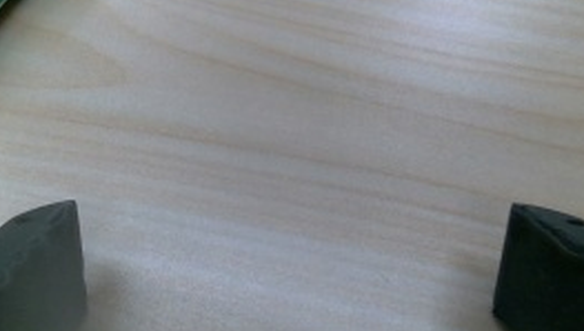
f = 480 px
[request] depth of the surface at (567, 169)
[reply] 123 millimetres
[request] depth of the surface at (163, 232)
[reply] 105 millimetres
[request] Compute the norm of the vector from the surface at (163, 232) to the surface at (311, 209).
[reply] 34 millimetres
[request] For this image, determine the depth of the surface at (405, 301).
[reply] 102 millimetres
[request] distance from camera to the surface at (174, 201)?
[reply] 109 millimetres
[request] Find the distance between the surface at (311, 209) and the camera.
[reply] 111 millimetres
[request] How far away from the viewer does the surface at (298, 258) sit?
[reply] 104 millimetres
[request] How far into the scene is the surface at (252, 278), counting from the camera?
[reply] 101 millimetres
